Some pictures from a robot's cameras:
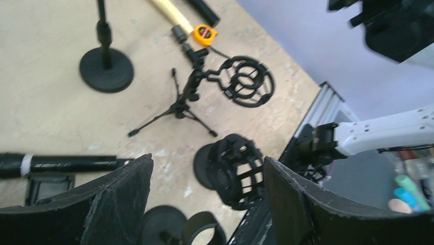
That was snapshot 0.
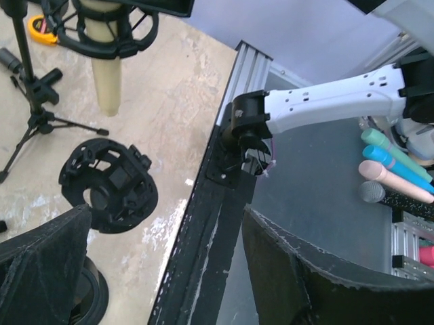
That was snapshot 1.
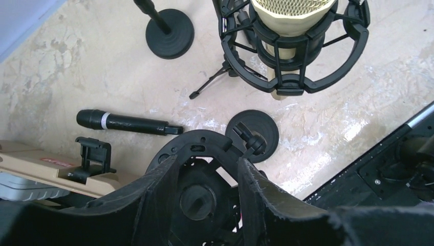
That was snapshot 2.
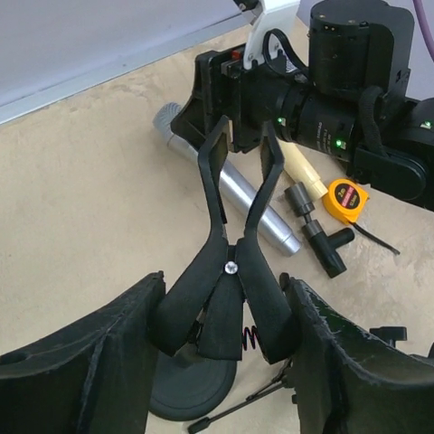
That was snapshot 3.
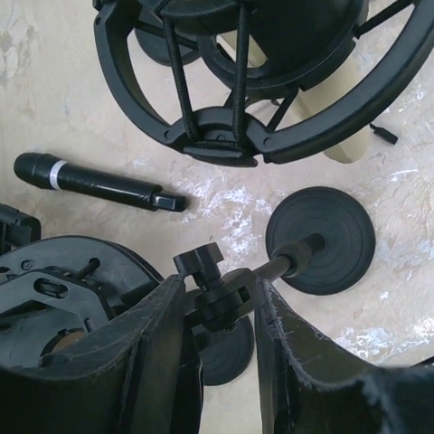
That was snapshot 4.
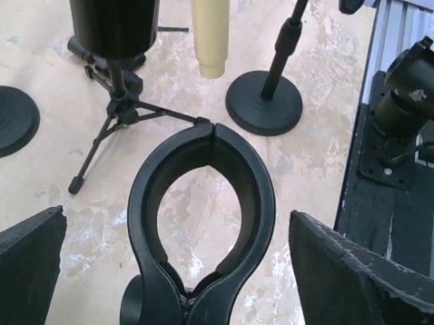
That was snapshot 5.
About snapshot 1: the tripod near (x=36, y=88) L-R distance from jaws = 18.8 cm to the left
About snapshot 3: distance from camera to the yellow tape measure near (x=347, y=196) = 53.5 cm
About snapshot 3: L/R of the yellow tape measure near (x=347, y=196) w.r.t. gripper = right
